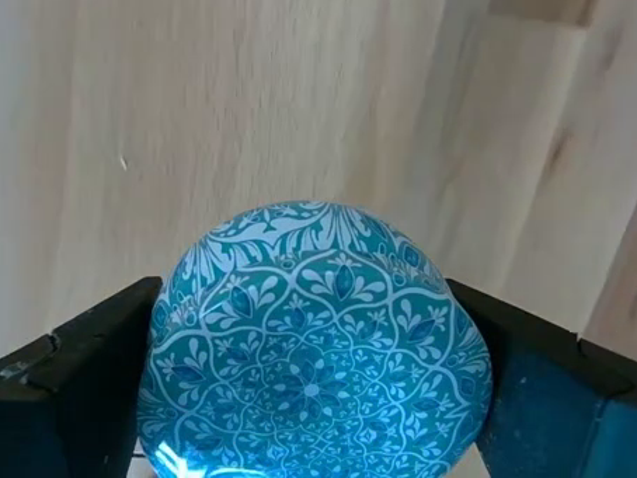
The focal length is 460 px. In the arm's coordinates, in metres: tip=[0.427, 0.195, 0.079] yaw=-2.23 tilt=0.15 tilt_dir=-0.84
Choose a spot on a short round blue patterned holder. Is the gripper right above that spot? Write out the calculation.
Short round blue patterned holder: at (313, 341)
Spot straight below the gripper: (300, 310)
Gap right in the image ≈ -0.002 m
Gap up in the image ≈ 0.007 m, after correcting for the viewing angle (in raw pixels, the point is below the landing spot)
Image right, in the arm's axes = (cos(yaw), sin(yaw)) = (cos(-2.23), sin(-2.23)) = (-0.612, -0.790)
Image up, in the arm's axes = (-sin(yaw), cos(yaw)) = (0.790, -0.612)
Move = gap right · image right + gap up · image up = -0.002 · (-0.612, -0.790) + 0.007 · (0.790, -0.612) = (0.007, -0.003) m
Goal = tip + move = (0.427, 0.195) + (0.007, -0.003) = (0.434, 0.192) m
Length of the move = √(0.007² + (-0.003)²) = 0.008 m
Lined up (within 0.02 m)? 0.008 < 0.02, so yes
